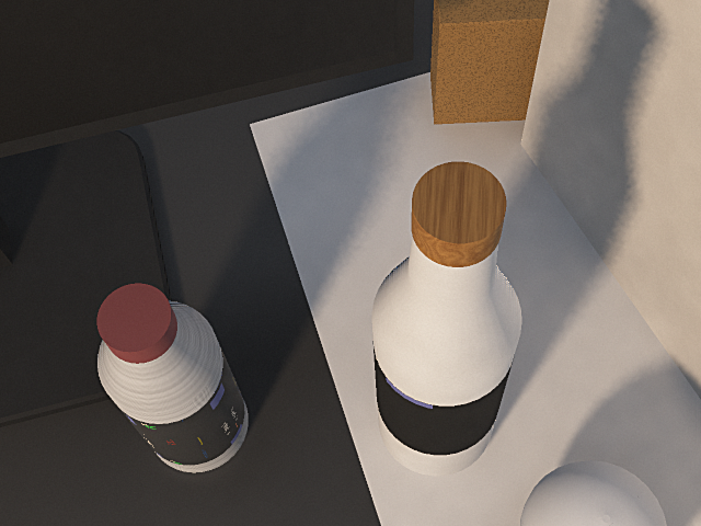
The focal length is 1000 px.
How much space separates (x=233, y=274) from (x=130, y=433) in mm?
105

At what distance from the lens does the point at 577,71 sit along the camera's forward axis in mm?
489

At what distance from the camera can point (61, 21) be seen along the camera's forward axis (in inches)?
15.55

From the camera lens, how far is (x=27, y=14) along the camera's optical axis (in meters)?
0.387

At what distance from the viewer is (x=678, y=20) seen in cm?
39.1

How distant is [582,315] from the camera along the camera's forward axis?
0.547 meters

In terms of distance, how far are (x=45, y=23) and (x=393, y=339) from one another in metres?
0.184

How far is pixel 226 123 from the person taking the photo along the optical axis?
2.013 feet

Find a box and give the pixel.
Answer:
(484,58)

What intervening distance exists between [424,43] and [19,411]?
0.328m

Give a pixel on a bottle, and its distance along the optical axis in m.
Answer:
(446, 324), 0.363 m

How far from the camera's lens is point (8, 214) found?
1.903 feet

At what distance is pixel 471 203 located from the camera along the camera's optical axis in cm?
31.7

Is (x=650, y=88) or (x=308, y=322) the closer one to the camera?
(x=650, y=88)

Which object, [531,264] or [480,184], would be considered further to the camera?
[531,264]

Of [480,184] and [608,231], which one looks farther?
[608,231]

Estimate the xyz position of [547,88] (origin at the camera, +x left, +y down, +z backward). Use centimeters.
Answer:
(-10.4, -9.2, -52.9)

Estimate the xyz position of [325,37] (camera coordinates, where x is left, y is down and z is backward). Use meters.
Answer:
(0.011, -0.100, -0.444)

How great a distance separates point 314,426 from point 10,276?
193 mm
